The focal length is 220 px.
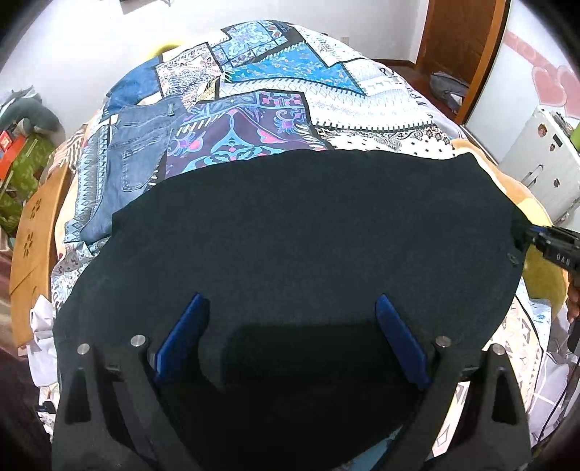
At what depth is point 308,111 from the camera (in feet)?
0.901

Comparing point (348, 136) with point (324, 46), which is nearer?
point (348, 136)

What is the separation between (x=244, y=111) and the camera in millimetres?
246

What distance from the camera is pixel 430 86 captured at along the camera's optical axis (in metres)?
1.243

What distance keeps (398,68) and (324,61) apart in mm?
1895

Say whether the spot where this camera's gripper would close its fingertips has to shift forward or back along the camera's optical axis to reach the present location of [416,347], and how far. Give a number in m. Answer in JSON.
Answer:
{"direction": "back", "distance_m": 0.065}

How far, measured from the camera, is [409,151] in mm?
273

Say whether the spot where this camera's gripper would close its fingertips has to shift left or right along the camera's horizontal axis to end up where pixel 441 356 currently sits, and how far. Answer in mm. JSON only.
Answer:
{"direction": "right", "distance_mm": 54}

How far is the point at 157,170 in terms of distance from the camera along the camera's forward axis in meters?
0.230

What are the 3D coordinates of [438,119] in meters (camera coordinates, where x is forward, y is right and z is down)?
(0.339, 0.304, -0.236)

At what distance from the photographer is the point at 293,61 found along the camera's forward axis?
16.19 inches

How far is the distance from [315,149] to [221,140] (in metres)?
0.107

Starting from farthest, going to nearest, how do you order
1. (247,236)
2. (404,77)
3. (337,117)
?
(404,77) → (337,117) → (247,236)

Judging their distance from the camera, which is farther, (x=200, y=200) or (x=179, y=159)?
(x=179, y=159)

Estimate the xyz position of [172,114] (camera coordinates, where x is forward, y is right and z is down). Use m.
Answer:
(0.365, -0.245, -0.246)

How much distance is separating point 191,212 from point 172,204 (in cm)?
2.3

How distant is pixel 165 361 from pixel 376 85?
492mm

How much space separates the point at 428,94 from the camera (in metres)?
1.278

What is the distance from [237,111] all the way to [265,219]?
178mm

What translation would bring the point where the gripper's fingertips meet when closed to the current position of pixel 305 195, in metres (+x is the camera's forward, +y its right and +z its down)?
(0.027, 0.011, -0.062)

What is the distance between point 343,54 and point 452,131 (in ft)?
0.950

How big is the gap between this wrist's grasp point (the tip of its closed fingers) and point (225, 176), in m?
0.099

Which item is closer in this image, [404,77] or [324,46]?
[324,46]

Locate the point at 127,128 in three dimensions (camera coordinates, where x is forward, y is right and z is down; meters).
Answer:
(0.343, -0.352, -0.226)

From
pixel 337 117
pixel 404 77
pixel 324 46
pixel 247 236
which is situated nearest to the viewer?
pixel 247 236

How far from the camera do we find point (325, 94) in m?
0.302

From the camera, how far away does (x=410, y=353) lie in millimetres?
69
